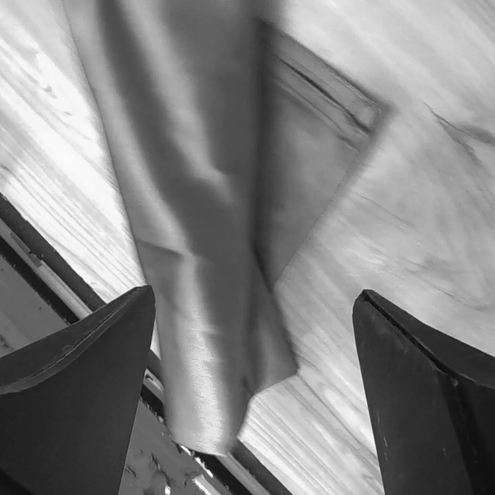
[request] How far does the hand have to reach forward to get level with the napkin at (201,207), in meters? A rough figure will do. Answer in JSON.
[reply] {"estimate_m": 0.04}
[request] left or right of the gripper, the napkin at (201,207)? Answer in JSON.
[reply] {"estimate": "left"}
